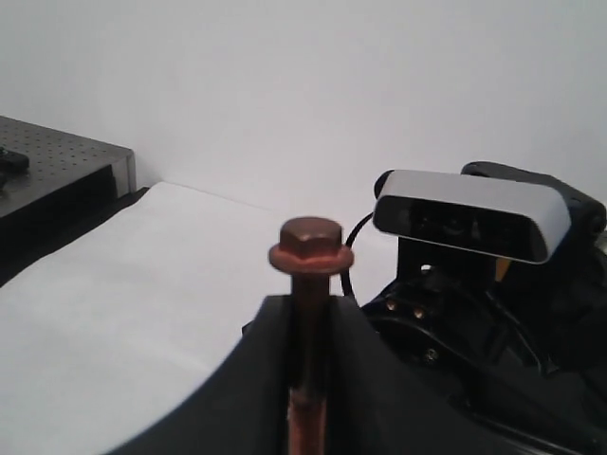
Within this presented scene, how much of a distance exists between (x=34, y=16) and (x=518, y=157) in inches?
29.61

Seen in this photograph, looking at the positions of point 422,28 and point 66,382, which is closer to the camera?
point 66,382

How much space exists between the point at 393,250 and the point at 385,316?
1.752 ft

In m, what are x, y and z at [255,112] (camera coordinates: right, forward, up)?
(-0.073, 0.702, 0.142)

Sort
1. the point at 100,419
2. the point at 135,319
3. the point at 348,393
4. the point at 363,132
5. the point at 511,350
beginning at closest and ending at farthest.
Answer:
1. the point at 348,393
2. the point at 511,350
3. the point at 100,419
4. the point at 135,319
5. the point at 363,132

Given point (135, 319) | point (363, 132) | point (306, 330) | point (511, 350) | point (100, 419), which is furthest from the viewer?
point (363, 132)

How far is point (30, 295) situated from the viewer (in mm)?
558

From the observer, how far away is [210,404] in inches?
2.79

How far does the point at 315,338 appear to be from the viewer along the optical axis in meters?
0.107

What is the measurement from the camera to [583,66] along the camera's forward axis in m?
0.546

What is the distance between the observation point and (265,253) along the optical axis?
2.242 ft

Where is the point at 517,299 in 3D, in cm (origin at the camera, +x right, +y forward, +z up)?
(9.3, 20.6, -4.0)

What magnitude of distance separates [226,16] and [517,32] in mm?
374

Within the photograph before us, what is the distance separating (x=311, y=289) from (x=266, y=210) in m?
0.677

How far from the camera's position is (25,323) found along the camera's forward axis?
521mm

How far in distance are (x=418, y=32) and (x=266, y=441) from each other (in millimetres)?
594

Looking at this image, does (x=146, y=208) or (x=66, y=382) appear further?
(x=146, y=208)

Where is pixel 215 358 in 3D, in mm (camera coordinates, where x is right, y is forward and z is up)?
(-97, 516, -166)

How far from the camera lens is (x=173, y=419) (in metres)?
0.067

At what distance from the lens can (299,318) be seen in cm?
10.6

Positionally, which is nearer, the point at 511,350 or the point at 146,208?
the point at 511,350

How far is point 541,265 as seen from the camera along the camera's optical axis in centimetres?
19.3

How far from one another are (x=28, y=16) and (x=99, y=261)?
42.5 centimetres
